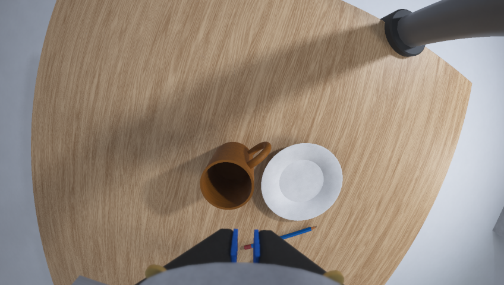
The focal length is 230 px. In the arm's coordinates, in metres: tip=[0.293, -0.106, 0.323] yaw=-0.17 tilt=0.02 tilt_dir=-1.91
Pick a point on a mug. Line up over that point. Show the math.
Mug: pixel (230, 177)
Going straight down, the gripper lands at: (250, 130)
Error right in the picture: about -0.030 m
Error up in the picture: about -0.079 m
Picture right, in the arm's axes = (cos(yaw), sin(yaw)) = (cos(-0.17), sin(-0.17)) = (0.986, -0.169)
Picture up, in the arm's axes = (-sin(yaw), cos(yaw)) = (0.169, 0.986)
Move = error right * picture right + error up * picture up = -0.030 * (0.986, -0.169) + (-0.079) * (0.169, 0.986) = (-0.043, -0.073) m
Goal = tip + move = (0.293, -0.106) + (-0.043, -0.073) = (0.250, -0.179) m
Distance to move = sqrt((-0.043)^2 + (-0.073)^2) = 0.085 m
Already lined up (within 0.02 m)? 0.085 >= 0.02, so no
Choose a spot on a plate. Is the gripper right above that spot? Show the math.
Plate: pixel (302, 181)
Going straight down, the gripper lands at: (250, 130)
Error right in the picture: about 0.091 m
Error up in the picture: about -0.085 m
Picture right, in the arm's axes = (cos(yaw), sin(yaw)) = (cos(-0.17), sin(-0.17)) = (0.986, -0.169)
Picture up, in the arm's axes = (-sin(yaw), cos(yaw)) = (0.169, 0.986)
Move = error right * picture right + error up * picture up = 0.091 * (0.986, -0.169) + (-0.085) * (0.169, 0.986) = (0.075, -0.099) m
Goal = tip + move = (0.293, -0.106) + (0.075, -0.099) = (0.368, -0.205) m
Distance to move = sqrt(0.075^2 + (-0.099)^2) = 0.124 m
Lined up (within 0.02 m)? 0.124 >= 0.02, so no
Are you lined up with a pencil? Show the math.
Pencil: pixel (286, 236)
Going straight down, the gripper lands at: (250, 130)
Error right in the picture: about 0.074 m
Error up in the picture: about -0.194 m
Picture right, in the arm's axes = (cos(yaw), sin(yaw)) = (cos(-0.17), sin(-0.17)) = (0.986, -0.169)
Picture up, in the arm's axes = (-sin(yaw), cos(yaw)) = (0.169, 0.986)
Move = error right * picture right + error up * picture up = 0.074 * (0.986, -0.169) + (-0.194) * (0.169, 0.986) = (0.040, -0.204) m
Goal = tip + move = (0.293, -0.106) + (0.040, -0.204) = (0.333, -0.310) m
Distance to move = sqrt(0.040^2 + (-0.204)^2) = 0.208 m
Lined up (within 0.02 m)? 0.208 >= 0.02, so no
